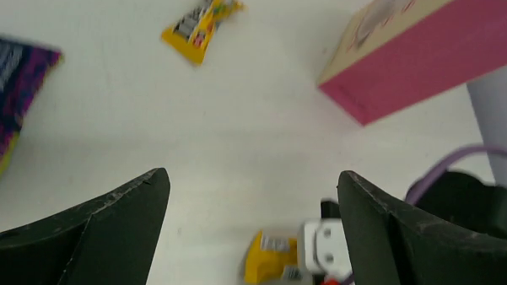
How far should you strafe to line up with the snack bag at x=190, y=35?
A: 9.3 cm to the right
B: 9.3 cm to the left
B
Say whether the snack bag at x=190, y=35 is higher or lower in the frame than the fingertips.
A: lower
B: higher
B
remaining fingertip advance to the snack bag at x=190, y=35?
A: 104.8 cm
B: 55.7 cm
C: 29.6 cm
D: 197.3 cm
C
